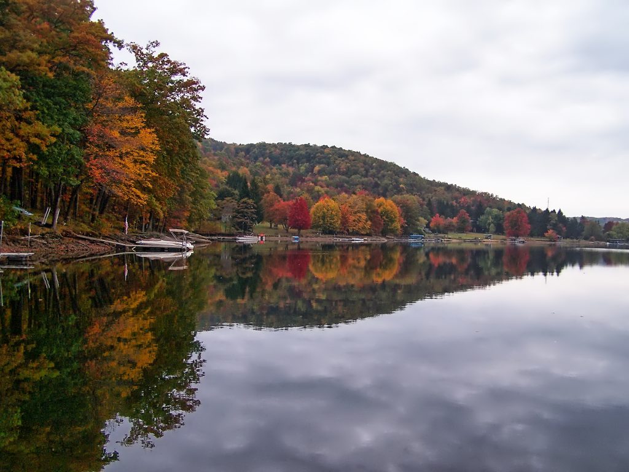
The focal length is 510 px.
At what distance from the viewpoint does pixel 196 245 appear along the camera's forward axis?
6631 centimetres

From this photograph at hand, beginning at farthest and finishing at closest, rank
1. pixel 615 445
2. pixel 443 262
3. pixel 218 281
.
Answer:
pixel 443 262, pixel 218 281, pixel 615 445

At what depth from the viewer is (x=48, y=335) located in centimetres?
1188

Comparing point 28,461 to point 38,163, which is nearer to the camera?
point 28,461

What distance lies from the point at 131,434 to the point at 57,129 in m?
27.1

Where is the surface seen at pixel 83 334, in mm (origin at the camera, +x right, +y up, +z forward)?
(-5495, -2334, 12148)

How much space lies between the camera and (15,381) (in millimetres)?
8625

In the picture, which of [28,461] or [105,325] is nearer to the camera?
[28,461]

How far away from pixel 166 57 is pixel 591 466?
146 feet

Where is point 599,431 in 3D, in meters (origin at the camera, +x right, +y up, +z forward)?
(4.35, -2.99, 7.78)

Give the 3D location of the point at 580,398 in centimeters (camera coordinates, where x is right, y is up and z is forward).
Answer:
(488, -298, 934)

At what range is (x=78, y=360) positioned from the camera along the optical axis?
10086mm

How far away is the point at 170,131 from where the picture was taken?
43.9 metres

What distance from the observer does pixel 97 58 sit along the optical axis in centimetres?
3253

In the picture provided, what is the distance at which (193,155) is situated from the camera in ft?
162

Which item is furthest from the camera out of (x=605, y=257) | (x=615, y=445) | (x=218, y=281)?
(x=605, y=257)

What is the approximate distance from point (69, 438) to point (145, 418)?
1.11m

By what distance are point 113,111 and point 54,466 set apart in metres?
34.2

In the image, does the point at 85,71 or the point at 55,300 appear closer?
the point at 55,300

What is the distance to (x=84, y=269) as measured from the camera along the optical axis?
2550 centimetres

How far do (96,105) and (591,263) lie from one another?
49.0 m

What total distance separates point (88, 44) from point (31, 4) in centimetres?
353

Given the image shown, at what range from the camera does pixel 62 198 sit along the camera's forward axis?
134 ft
